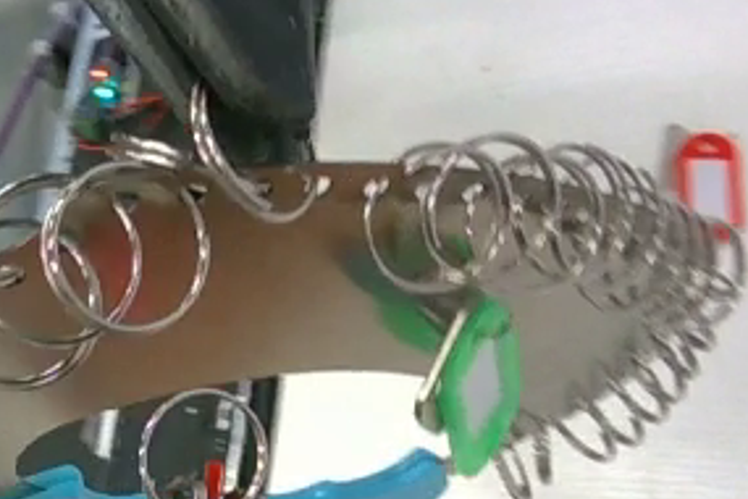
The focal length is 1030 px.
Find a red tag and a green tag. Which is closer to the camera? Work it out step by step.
Red tag: at (707, 161), depth ≈ 39.3 cm
Green tag: at (478, 379), depth ≈ 14.3 cm
Depths: 14.3 < 39.3
Closer to the camera: green tag
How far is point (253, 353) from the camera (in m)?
0.150
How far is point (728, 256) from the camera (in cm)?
37.8
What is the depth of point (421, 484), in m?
0.170
